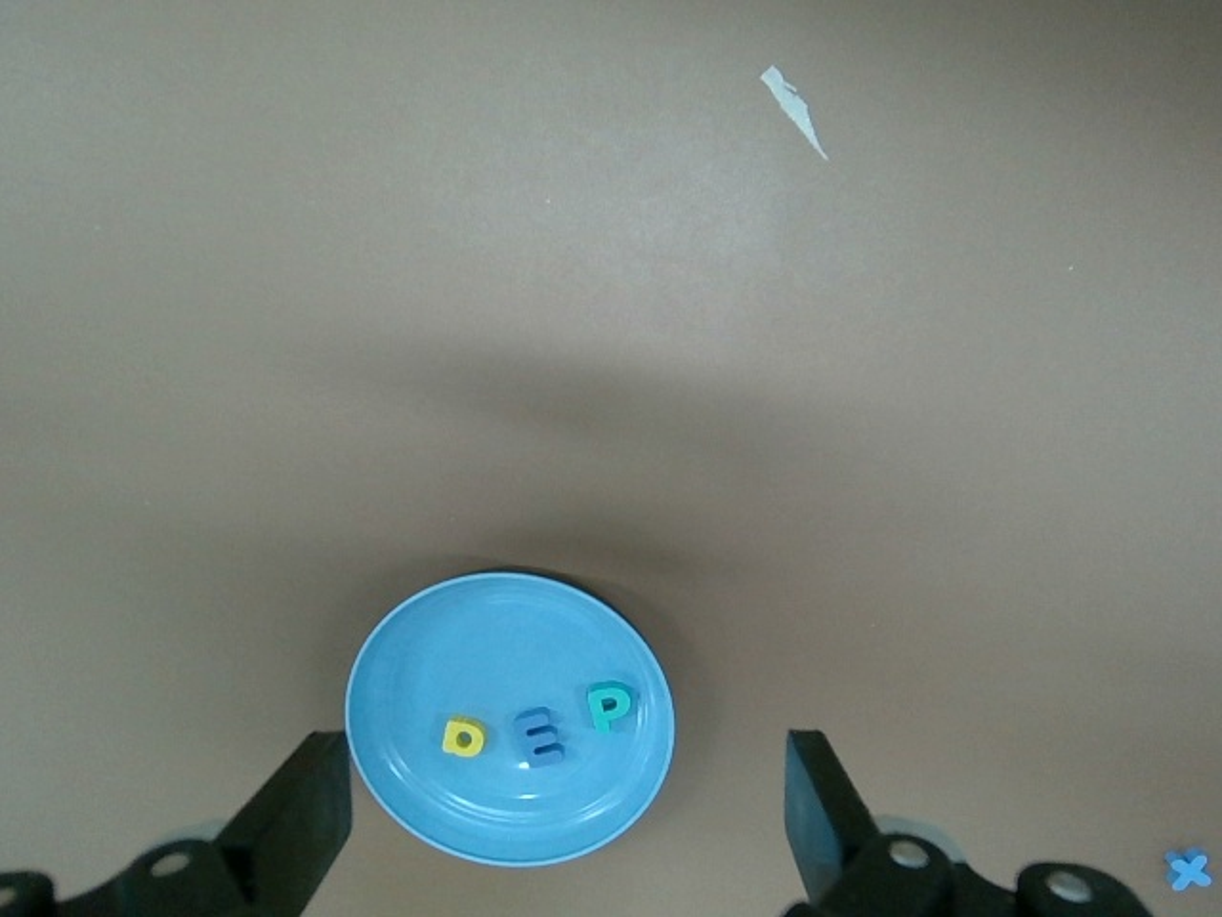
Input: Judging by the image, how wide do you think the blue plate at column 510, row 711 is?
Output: 19.6 cm.
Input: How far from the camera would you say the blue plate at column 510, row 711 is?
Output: 46.3 cm.
